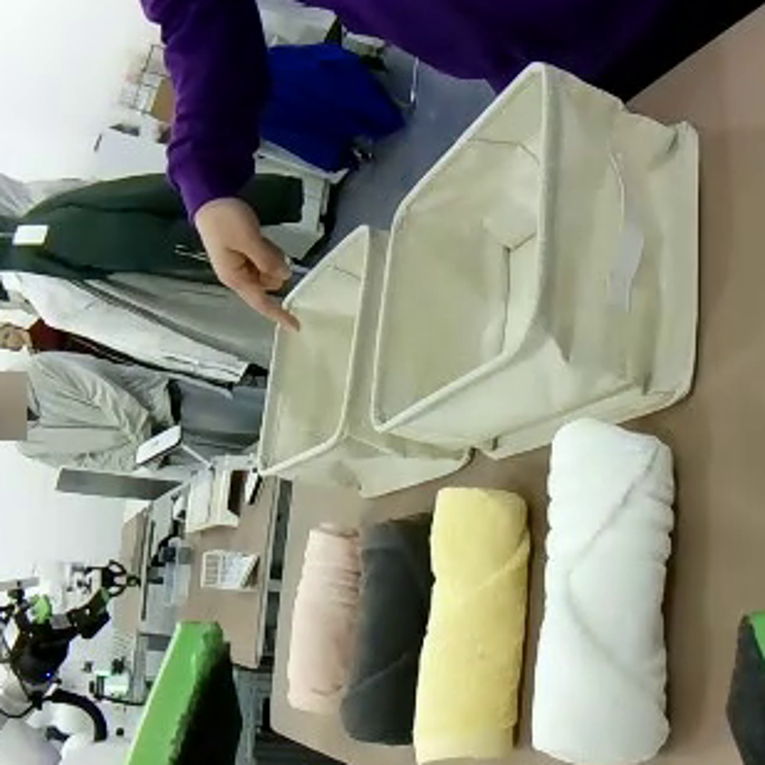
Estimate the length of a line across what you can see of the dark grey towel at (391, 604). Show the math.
Physical span ≈ 20.6 cm
Edges: (374, 740), (402, 522)
Span in the image = √((402 − 374)² + (740 − 522)²) = 220 px
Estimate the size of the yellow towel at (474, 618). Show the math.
Physical span ≈ 20.9 cm
Edges: (462, 757), (486, 491)
Span in the image = √((486 − 462)² + (757 − 491)²) = 267 px
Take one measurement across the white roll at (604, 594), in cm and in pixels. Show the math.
Physical span ≈ 7.2 cm
Edges: (545, 593), (662, 595)
Span in the image = √((662 − 545)² + (595 − 593)²) = 117 px
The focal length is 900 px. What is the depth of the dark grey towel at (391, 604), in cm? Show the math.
Distance from the camera = focal length × physical span ÷ span in the image = 900 × 20.6 ÷ 220 = 84.3 cm
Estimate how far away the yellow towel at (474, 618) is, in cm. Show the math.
Distance from the camera = focal length × physical span ÷ span in the image = 900 × 20.9 ÷ 267 = 70.4 cm
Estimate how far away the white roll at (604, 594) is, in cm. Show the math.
Distance from the camera = focal length × physical span ÷ span in the image = 900 × 7.2 ÷ 117 = 55.4 cm
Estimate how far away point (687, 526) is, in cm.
56.8
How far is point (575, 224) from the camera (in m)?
0.563
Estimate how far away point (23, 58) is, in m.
4.403
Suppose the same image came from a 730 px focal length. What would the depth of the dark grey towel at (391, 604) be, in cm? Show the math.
Distance from the camera = focal length × physical span ÷ span in the image = 730 × 20.6 ÷ 220 = 68.4 cm
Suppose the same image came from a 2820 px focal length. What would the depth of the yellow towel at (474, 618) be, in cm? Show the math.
Distance from the camera = focal length × physical span ÷ span in the image = 2820 × 20.9 ÷ 267 = 220.7 cm
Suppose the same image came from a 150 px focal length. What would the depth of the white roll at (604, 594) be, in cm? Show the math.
Distance from the camera = focal length × physical span ÷ span in the image = 150 × 7.2 ÷ 117 = 9.2 cm
